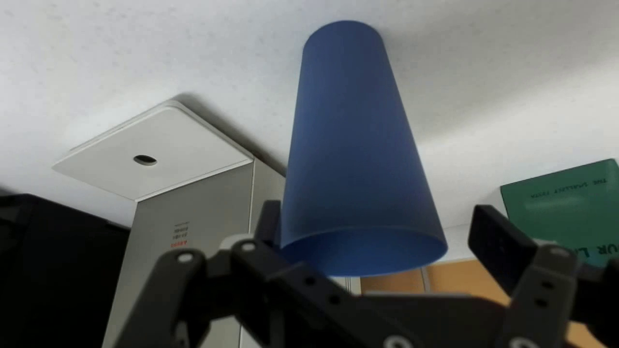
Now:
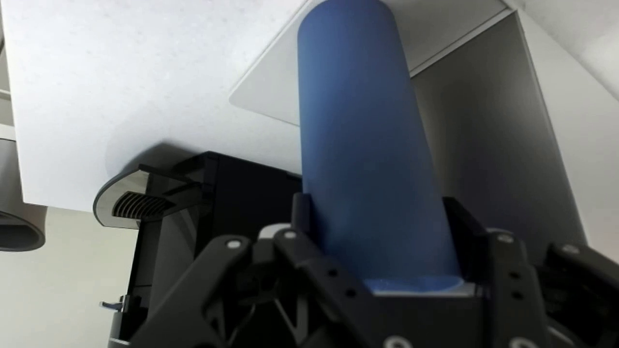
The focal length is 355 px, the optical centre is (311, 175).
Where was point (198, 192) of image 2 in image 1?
[7, 230]
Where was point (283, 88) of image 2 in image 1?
[101, 169]
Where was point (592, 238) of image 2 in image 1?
hidden
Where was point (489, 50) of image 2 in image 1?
[237, 180]
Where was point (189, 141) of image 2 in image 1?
[8, 183]
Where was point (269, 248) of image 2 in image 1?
on the gripper
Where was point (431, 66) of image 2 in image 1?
[210, 178]
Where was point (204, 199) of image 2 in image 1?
[11, 238]
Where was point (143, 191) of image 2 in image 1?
out of view
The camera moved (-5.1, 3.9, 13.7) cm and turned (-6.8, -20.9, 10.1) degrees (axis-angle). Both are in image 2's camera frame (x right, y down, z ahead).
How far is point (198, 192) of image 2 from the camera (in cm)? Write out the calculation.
Same point in image 1: (7, 230)
Lens distortion: small
Without the rotation = (7, 230) rotated by (6.8, 20.9, -10.1) degrees = (194, 213)
Shift in y = 213 - 192 = 21 px
Pixels from centre = 213 - 175 = 38 px
Depth = (focal length · move down - pixels from centre · move ahead) / shift = (355 · 3.9 - 38 · 13.7) / 21 = (1384.5 - 520.6) / 21 = 863.9 / 21 = 41.1 cm
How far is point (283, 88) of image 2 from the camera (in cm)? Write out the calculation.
Same point in image 1: (101, 169)
Lens distortion: small
Without the rotation = (101, 169) rotated by (6.8, 20.9, -10.1) degrees = (248, 152)
Shift in y = 152 - 88 = 64 px
Pixels from centre = 152 - 175 = -23 px
Depth = (focal length · move down - pixels from centre · move ahead) / shift = (355 · 3.9 - (-23) · 13.7) / 64 = (1384.5 - (-315.1)) / 64 = 1699.6 / 64 = 26.6 cm
